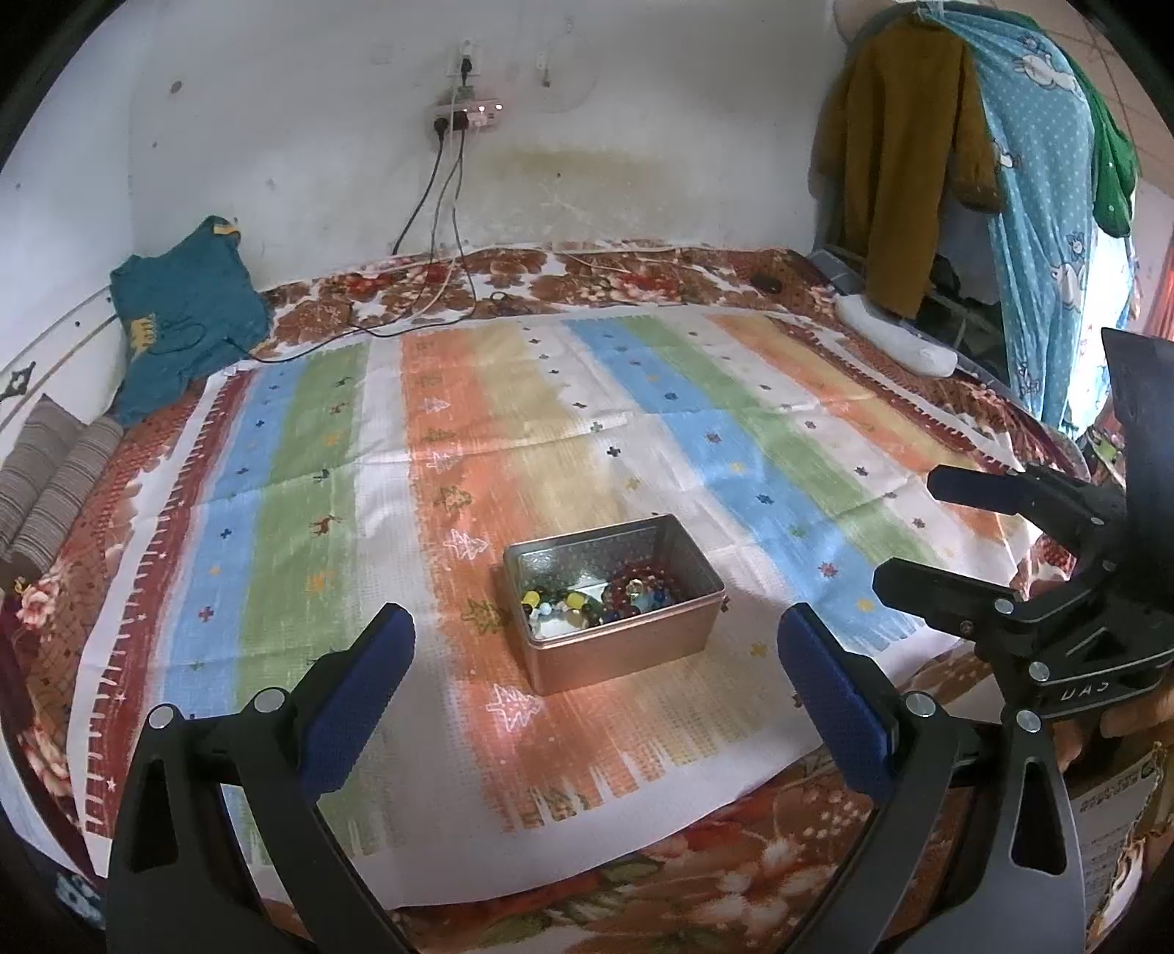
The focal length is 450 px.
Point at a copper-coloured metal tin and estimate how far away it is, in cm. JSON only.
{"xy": [623, 646], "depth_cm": 29.1}
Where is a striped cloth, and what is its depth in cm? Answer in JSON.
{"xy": [513, 454], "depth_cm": 52.0}
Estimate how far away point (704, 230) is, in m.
1.215
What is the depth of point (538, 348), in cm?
75.4
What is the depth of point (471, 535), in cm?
41.7
